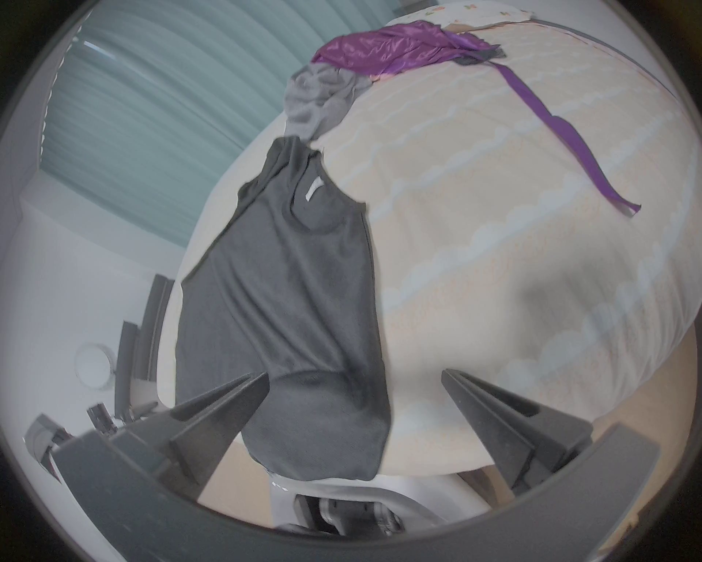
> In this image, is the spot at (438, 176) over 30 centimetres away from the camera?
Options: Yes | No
No
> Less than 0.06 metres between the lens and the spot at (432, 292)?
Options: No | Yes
No
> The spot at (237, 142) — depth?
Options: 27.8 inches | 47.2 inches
47.2 inches
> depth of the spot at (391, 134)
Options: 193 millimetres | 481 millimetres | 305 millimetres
193 millimetres
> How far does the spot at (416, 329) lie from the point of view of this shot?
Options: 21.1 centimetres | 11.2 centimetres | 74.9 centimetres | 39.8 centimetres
11.2 centimetres
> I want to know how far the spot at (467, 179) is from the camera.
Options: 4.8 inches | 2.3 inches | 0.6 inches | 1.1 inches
4.8 inches
